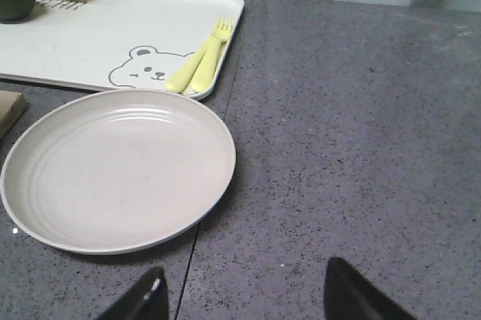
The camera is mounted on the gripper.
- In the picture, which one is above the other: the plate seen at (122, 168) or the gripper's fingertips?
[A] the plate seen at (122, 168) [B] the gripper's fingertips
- A
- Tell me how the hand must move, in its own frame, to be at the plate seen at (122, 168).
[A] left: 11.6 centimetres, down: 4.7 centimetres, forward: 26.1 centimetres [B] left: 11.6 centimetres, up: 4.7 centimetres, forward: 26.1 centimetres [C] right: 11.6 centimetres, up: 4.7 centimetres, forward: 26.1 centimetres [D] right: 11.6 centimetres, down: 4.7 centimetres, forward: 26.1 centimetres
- A
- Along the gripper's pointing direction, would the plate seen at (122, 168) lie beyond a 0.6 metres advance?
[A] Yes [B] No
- B
